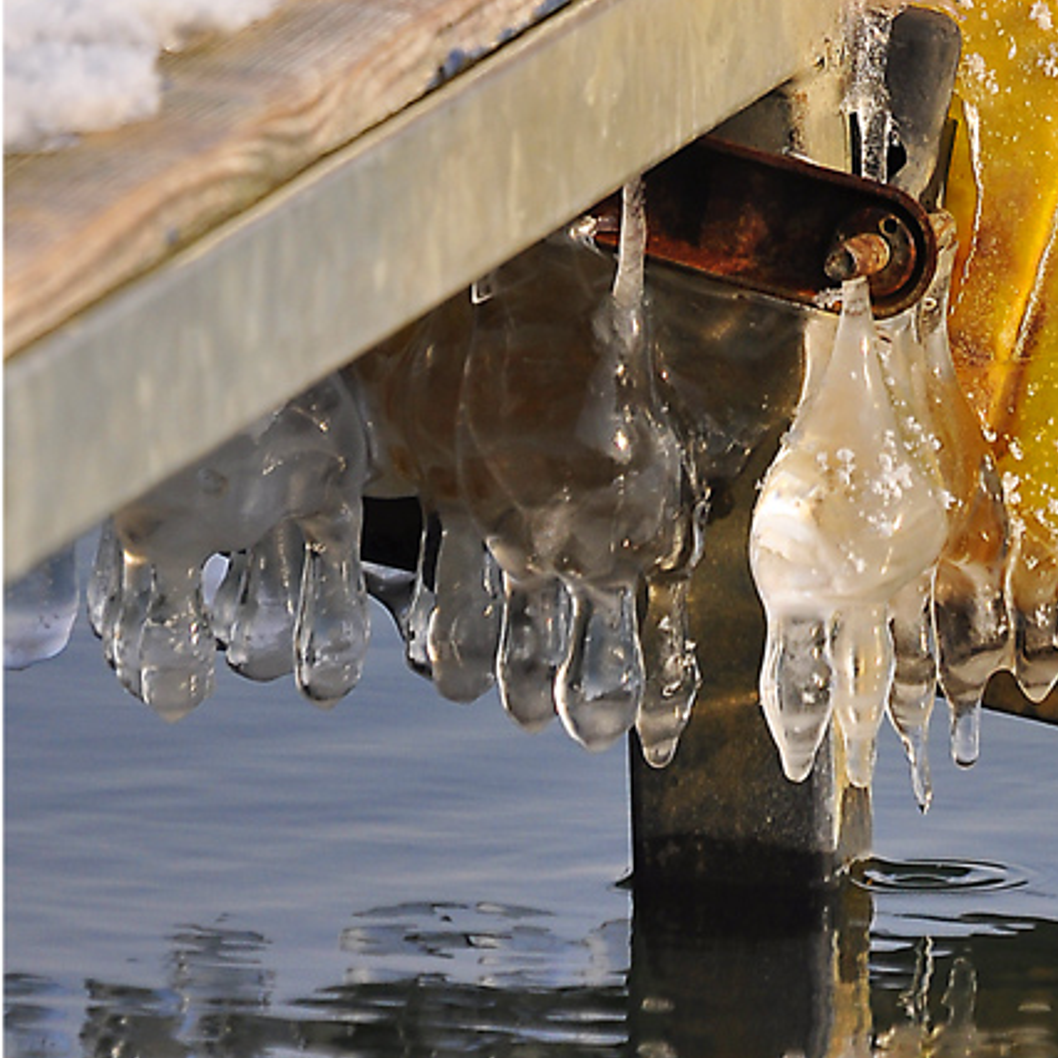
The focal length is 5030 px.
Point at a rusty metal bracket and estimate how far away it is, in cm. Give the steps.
Location: (778, 227)
Edge pixels: (594, 207), (935, 254)
Size in pixels = √((935 - 594)² + (254 - 207)²) = 344 px
True size ≈ 5.9 cm
Depth = focal length · true size / size in pixels = 5030 · 5.9 / 344 = 86.3 cm
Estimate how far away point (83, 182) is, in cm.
66.3
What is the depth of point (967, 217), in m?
0.919
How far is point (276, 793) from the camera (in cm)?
102.0
